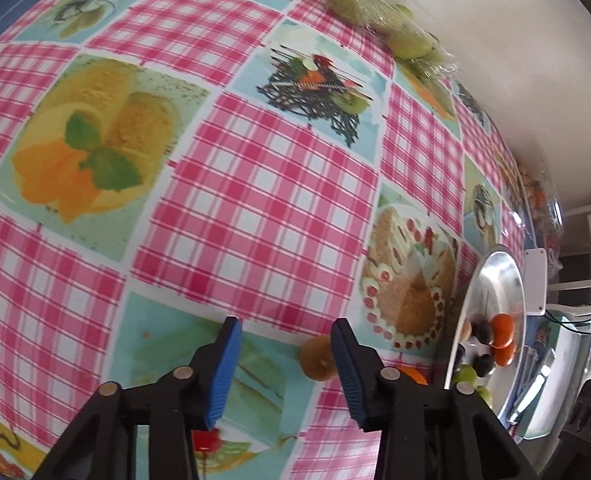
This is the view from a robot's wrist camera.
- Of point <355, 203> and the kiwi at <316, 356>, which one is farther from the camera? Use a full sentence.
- Looking at the kiwi at <316, 356> and point <355, 203>, the one further back is point <355, 203>.
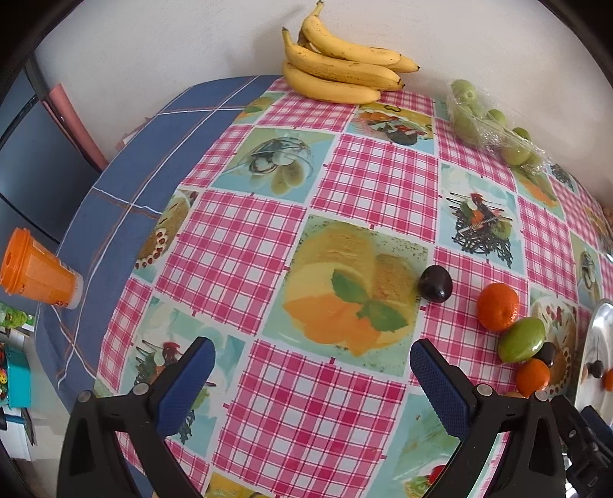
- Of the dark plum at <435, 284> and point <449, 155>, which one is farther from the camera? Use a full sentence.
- Looking at point <449, 155> and the dark plum at <435, 284>, the one further back is point <449, 155>.
